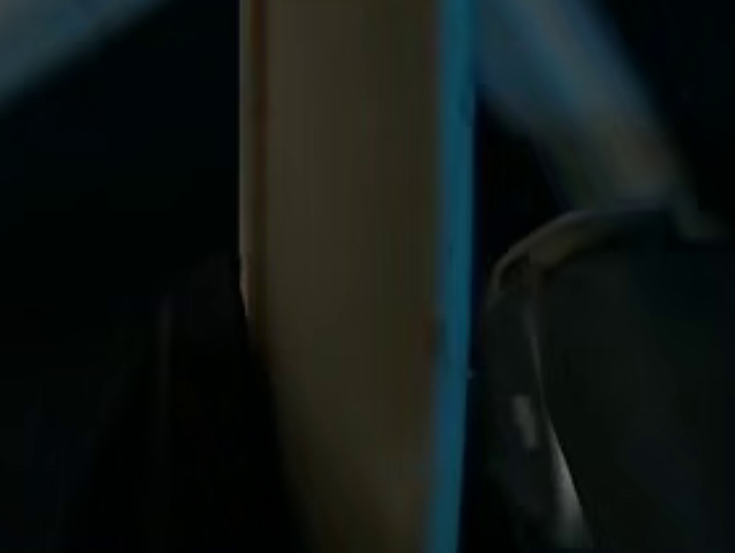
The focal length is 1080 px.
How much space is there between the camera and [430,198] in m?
0.062

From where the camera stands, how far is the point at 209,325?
3.56 inches

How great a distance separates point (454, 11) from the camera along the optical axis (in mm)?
61

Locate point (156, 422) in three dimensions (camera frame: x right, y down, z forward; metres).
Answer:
(-0.016, 0.011, 0.081)

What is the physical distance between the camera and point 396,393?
0.065 m

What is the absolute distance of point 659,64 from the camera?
1.859 feet

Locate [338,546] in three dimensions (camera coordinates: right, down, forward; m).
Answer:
(-0.002, 0.017, 0.072)

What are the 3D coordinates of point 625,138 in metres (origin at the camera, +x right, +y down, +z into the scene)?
(0.131, -0.073, 0.569)

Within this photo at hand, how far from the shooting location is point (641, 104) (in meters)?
0.568

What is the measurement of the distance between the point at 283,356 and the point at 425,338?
0.074 feet

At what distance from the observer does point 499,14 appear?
55.5cm

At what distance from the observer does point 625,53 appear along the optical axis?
0.565m

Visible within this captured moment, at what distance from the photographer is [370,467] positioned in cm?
6.8
